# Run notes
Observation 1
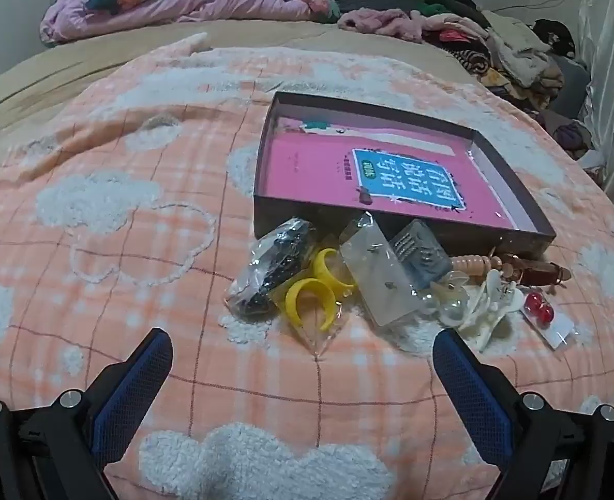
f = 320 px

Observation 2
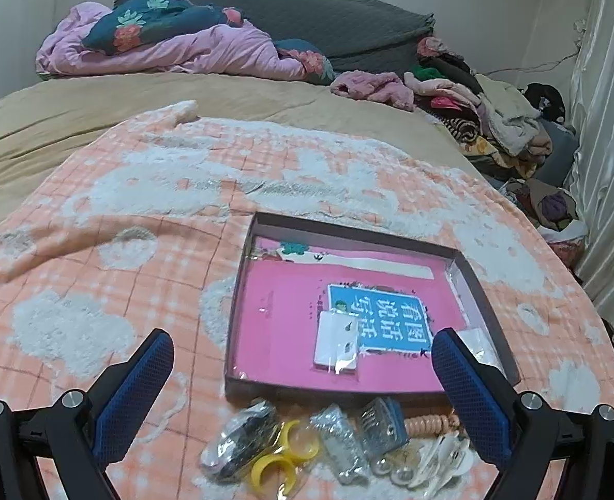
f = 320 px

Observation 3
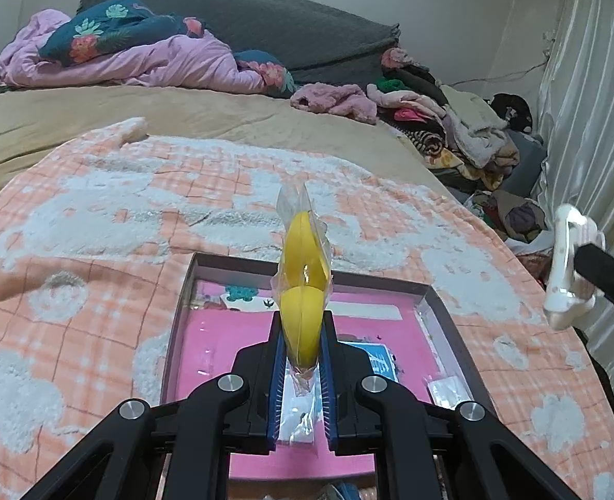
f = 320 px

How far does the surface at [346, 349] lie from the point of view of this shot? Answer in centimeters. 9.4 centimetres
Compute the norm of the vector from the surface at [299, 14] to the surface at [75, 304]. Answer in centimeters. 202.0 centimetres
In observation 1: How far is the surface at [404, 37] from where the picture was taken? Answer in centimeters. 123.3 centimetres
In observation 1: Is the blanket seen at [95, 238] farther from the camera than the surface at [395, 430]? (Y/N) Y
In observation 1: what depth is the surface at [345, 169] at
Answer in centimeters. 32.8 centimetres
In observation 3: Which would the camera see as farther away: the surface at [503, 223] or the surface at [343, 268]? The surface at [503, 223]
